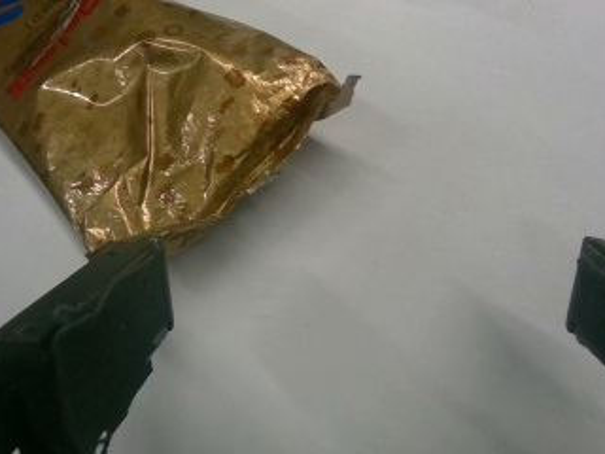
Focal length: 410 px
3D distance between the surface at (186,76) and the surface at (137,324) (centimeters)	7.8
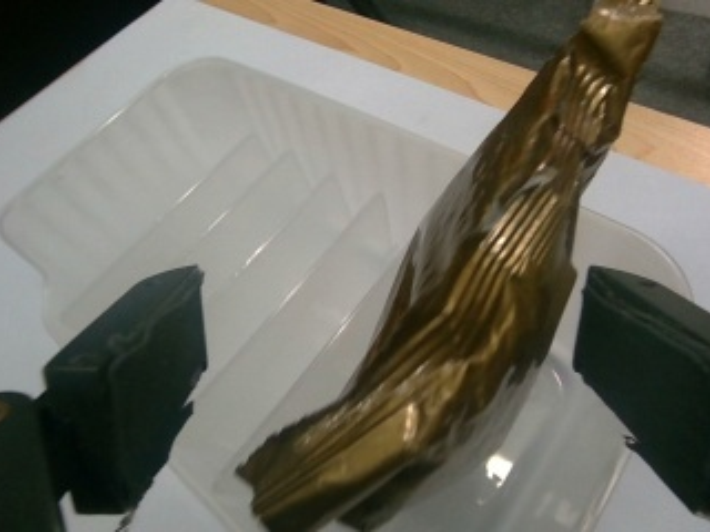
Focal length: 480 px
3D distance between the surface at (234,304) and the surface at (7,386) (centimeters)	15.0
